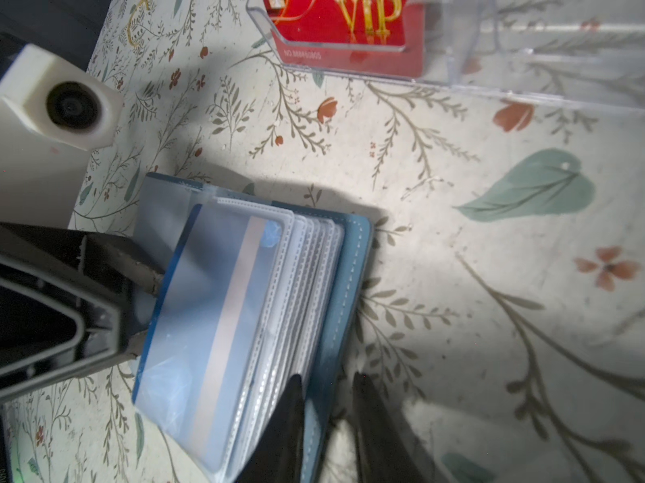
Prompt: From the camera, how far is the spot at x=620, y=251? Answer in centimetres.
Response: 6.7 centimetres.

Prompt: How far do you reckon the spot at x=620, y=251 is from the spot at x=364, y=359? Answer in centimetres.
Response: 7.9 centimetres.

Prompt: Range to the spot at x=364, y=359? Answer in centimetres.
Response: 9.9 centimetres.

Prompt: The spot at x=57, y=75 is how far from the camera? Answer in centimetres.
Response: 11.7 centimetres.

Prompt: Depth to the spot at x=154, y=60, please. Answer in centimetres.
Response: 26.1 centimetres.

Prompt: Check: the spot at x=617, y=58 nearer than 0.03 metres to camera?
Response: No.

